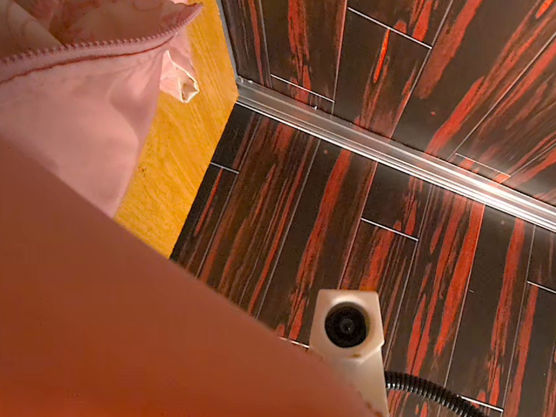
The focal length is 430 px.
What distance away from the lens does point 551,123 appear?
52.7cm

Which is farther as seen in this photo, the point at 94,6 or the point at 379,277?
the point at 379,277

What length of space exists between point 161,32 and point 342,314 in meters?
0.207

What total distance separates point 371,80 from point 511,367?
20.31 inches

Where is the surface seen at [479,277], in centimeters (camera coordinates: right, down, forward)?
(37.0, 11.7, 72.5)

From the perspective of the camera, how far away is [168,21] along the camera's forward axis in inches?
12.55

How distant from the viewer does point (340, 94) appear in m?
0.713

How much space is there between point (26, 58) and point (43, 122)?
3.0cm

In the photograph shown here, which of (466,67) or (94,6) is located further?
(466,67)

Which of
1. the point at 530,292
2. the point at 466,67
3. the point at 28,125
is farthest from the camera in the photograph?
the point at 530,292

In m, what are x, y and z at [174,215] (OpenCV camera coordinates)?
(-0.134, 0.013, 0.674)

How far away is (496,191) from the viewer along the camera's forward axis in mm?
742

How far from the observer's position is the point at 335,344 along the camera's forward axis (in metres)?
0.209

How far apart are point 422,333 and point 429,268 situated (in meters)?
0.108

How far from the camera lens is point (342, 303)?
215 millimetres

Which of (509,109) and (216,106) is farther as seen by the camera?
(216,106)

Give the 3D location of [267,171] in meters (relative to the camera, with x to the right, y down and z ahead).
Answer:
(-0.007, -0.058, 0.798)

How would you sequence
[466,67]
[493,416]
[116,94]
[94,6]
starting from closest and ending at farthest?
[116,94] → [94,6] → [466,67] → [493,416]

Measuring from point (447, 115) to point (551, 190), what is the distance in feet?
0.820

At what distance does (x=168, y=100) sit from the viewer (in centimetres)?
54.0

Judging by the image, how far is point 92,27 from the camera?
1.109 feet

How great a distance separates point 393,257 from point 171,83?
1.497ft

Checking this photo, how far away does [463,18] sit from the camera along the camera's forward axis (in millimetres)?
453
